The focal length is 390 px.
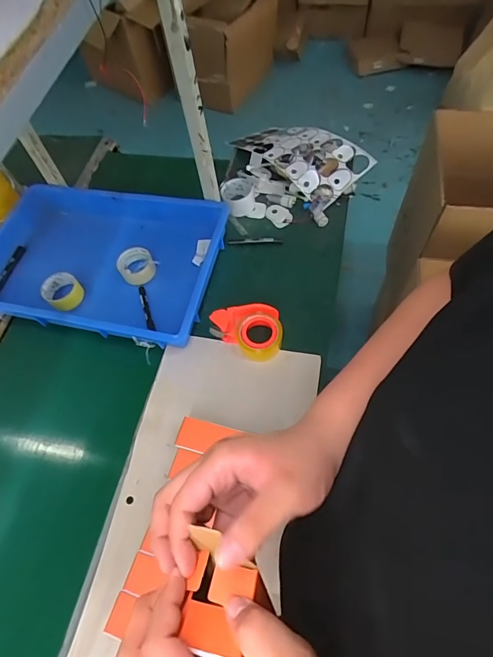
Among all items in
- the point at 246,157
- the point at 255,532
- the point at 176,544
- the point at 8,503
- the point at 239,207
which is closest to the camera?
the point at 255,532

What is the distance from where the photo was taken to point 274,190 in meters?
1.06

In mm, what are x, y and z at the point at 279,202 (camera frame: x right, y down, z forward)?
(86, -334, 1045)

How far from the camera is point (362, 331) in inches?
74.45

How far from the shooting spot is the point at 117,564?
2.288 feet

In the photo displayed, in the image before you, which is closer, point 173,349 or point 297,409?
point 297,409

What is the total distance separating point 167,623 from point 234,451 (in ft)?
0.36

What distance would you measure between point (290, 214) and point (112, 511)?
2.575 ft

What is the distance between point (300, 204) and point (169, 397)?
0.59 metres

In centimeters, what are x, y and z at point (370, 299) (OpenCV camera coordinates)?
(57.2, -13.2, 181.7)

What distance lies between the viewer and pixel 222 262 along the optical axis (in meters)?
0.99

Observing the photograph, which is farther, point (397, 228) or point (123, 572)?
point (397, 228)

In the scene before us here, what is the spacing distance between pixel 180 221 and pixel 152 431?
53.0cm

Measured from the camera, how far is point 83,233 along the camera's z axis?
1071 mm

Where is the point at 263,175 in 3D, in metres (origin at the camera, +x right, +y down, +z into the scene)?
(0.048, -0.418, 1.075)

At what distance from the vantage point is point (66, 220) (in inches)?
42.42

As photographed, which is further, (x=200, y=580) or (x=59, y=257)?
(x=59, y=257)

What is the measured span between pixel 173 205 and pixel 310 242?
1.169 feet

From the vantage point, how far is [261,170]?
107.7 centimetres

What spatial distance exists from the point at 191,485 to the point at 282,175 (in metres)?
0.94

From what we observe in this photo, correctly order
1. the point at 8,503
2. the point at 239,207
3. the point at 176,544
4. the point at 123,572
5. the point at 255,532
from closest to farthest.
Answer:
1. the point at 255,532
2. the point at 176,544
3. the point at 123,572
4. the point at 8,503
5. the point at 239,207

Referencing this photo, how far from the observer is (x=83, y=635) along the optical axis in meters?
0.65

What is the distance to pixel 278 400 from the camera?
2.477 feet
